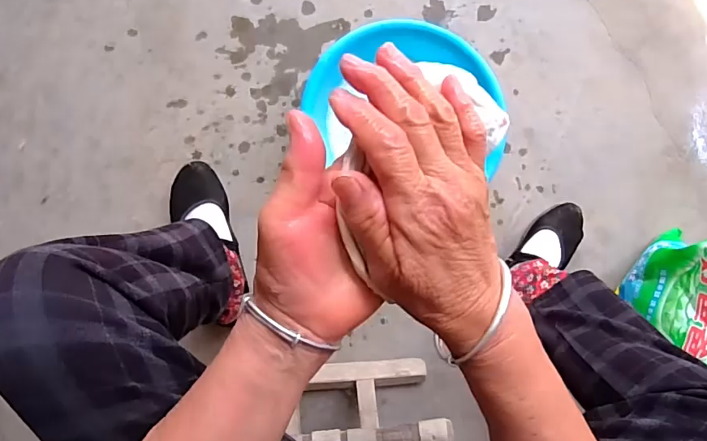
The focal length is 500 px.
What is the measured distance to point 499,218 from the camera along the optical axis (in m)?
0.731

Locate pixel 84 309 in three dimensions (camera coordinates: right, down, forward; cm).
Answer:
(-16.6, 5.2, 27.5)

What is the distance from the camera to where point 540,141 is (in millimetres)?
725

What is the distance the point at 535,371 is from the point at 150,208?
594 millimetres

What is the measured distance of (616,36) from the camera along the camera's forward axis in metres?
0.727

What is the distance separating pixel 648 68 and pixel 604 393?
595 millimetres

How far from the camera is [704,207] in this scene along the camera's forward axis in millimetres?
750

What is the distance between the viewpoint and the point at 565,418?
27.2 centimetres

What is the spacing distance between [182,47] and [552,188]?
1.963ft

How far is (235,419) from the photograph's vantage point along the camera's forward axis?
26.3cm

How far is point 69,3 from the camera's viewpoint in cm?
66.9

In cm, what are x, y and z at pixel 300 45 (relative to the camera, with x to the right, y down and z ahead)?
(-7.7, -25.6, 69.9)

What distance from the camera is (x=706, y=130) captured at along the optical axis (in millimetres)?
748

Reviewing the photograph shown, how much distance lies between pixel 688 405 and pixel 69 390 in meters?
0.459

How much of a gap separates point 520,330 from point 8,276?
307mm

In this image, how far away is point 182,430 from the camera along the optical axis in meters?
0.268

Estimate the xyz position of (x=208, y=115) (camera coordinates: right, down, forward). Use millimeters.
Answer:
(-208, -152, 694)

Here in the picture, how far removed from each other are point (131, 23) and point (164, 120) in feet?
0.569
